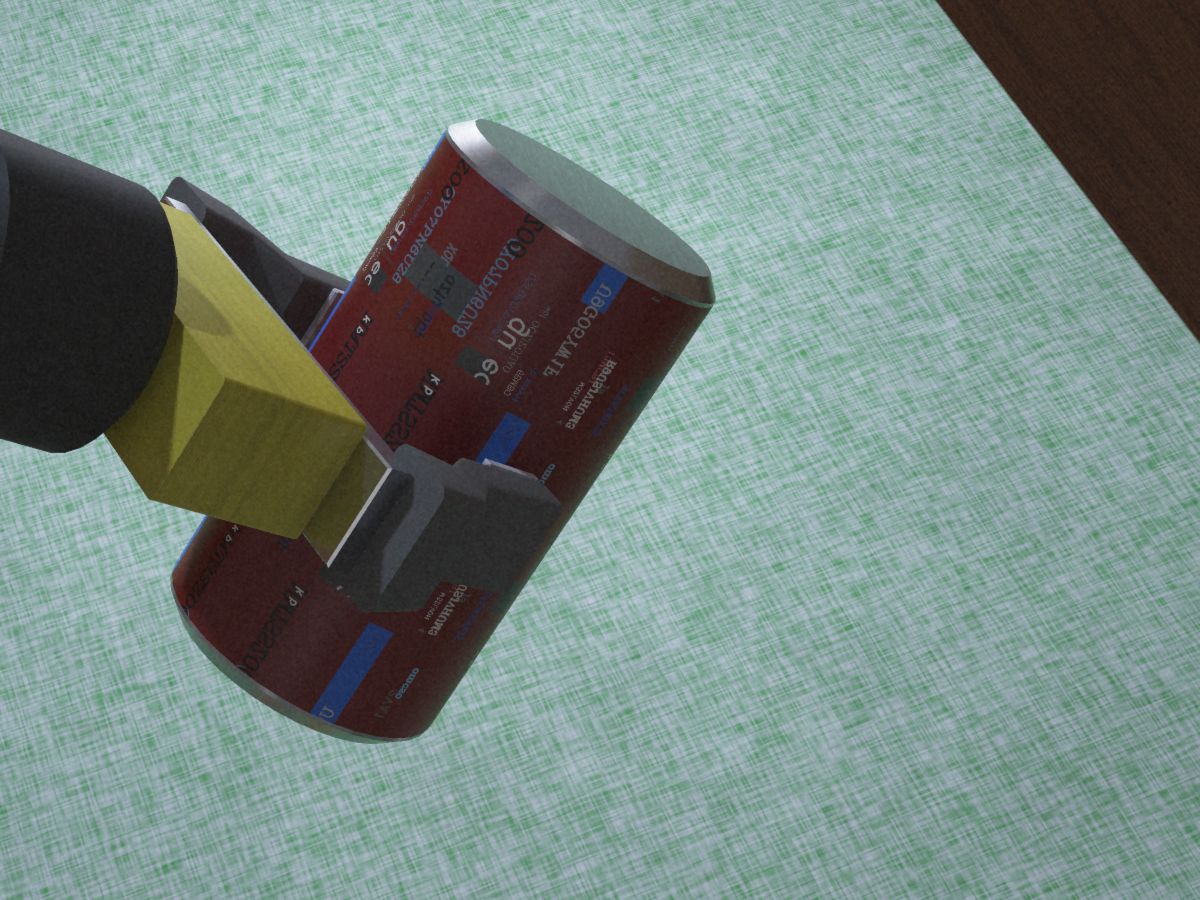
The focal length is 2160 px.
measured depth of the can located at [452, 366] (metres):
0.425
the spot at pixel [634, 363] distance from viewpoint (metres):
0.433
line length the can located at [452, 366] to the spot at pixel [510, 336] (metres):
0.013
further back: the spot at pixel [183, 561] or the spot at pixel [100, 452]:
spot at pixel [100, 452]
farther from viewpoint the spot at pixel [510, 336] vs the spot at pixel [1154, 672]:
spot at pixel [1154, 672]
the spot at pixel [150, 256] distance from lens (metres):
0.378
